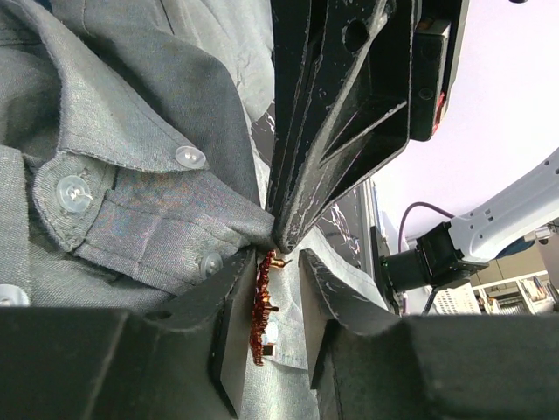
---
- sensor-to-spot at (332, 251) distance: 41.4 centimetres.
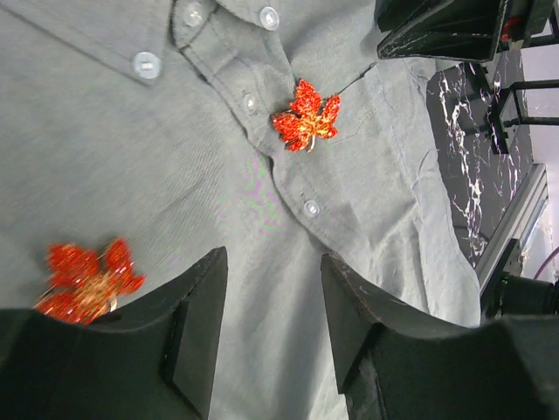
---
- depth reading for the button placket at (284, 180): 22.8 centimetres.
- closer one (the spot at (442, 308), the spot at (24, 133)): The spot at (24, 133).
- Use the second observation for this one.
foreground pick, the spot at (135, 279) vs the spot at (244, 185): The spot at (135, 279).
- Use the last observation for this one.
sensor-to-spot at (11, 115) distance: 13.2 centimetres.
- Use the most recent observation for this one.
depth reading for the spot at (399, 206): 30.4 centimetres.
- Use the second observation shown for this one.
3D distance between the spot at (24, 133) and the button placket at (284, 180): 14.1 centimetres.
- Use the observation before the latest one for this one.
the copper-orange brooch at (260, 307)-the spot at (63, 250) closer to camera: The spot at (63, 250).
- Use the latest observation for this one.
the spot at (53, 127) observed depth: 14.1 centimetres.
